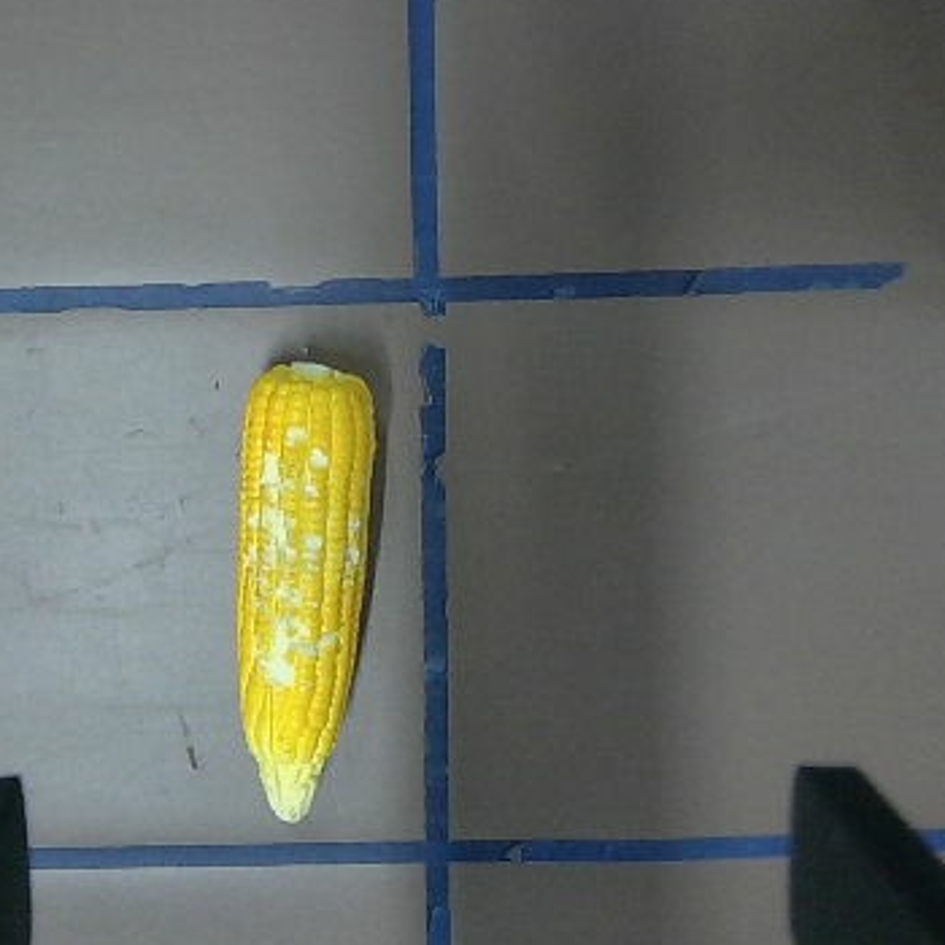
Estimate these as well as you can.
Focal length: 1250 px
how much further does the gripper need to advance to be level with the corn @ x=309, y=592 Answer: 28.6 centimetres.
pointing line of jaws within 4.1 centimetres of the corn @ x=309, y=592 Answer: No.
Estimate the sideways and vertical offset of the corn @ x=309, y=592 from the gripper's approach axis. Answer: Left by 1.0 centimetres / down by 6.0 centimetres.
